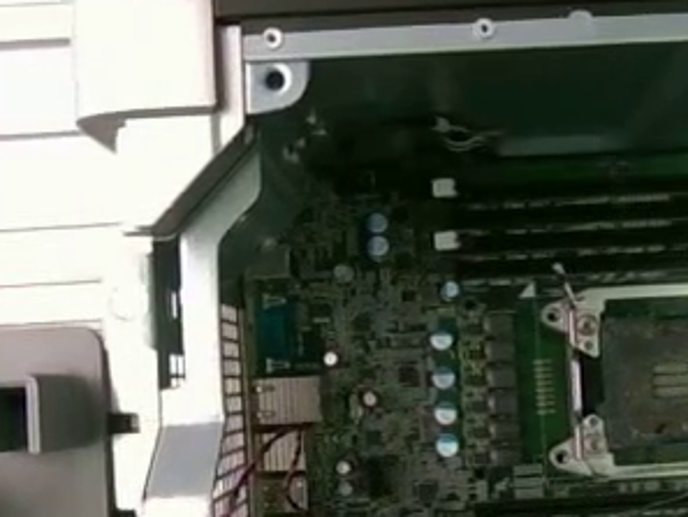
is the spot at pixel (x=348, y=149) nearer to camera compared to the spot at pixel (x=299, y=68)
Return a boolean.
False

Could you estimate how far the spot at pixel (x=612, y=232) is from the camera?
~35.6cm.

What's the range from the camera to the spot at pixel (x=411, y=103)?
~28.3cm.

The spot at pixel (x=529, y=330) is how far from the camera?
~35.5cm.

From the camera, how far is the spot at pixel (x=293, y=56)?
~22.3cm.

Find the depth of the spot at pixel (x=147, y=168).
~22.5cm.

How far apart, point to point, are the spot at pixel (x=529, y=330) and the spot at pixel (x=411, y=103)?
~11.6cm.

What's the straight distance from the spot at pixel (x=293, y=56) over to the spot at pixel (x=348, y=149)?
~11.9cm.

